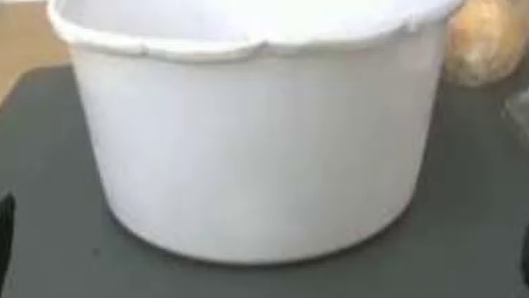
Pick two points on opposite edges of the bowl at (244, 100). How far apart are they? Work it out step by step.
Real span ≈ 18.1 cm
Edge pixels: (81, 100), (433, 100)
Span in pixels = 433 − 81 = 352 px
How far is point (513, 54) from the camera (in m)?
0.523
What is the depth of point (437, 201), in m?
0.382
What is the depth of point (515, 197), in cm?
38.1
